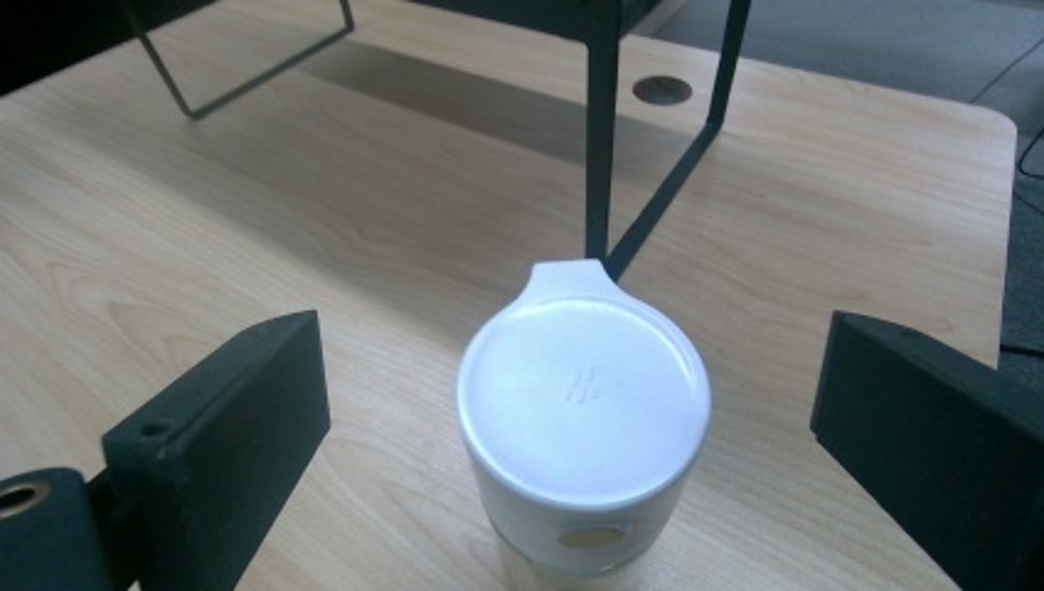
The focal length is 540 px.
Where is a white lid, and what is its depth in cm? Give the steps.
Pixel: (584, 390)
Endpoints: (489, 324), (678, 477)
Apparent size = √((678 - 489)² + (477 - 324)²) = 243 px
Actual size ≈ 6.6 cm
Distance = focal length · actual size / apparent size = 540 · 6.6 / 243 = 14.7 cm
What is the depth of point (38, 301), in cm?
36.2
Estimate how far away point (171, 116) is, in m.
0.500
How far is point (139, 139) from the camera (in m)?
0.477
